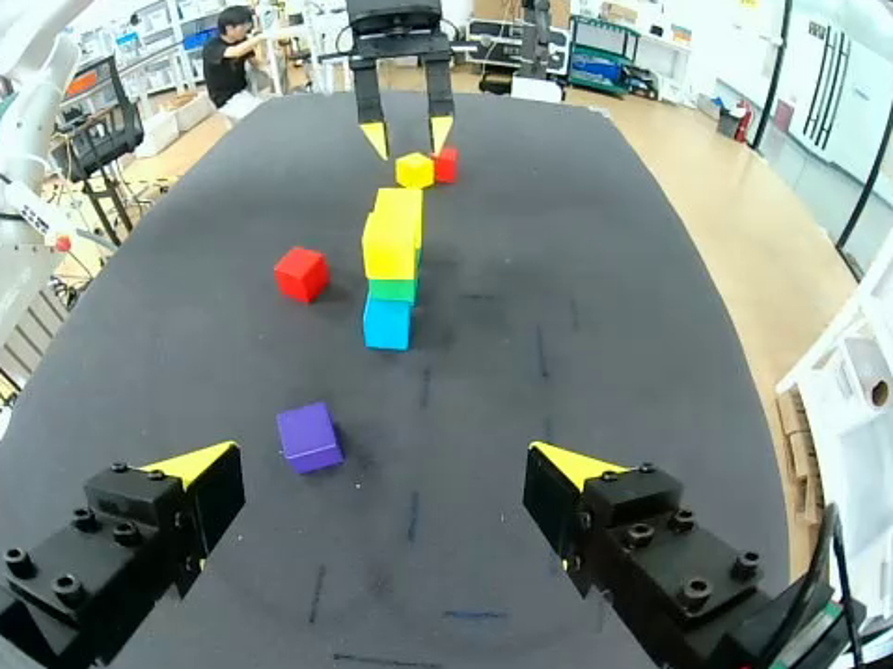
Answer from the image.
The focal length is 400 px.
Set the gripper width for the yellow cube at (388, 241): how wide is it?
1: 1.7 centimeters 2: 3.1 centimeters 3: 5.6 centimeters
2

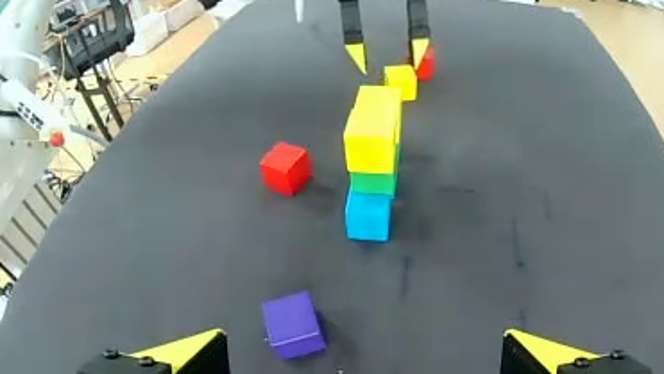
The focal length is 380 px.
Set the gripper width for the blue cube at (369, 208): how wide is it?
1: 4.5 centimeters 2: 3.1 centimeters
2

